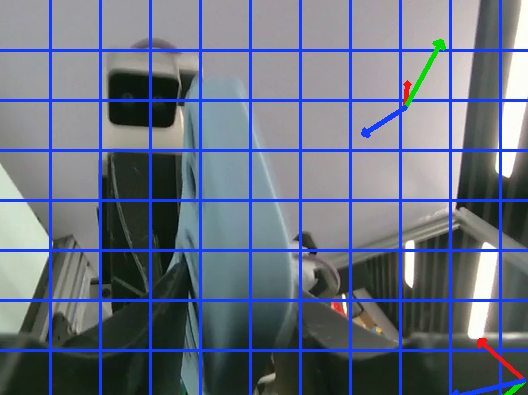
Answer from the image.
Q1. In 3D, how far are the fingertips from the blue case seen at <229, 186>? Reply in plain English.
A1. Straight-line range from the fingertips to the blue case seen at <229, 186>: 66 millimeters.

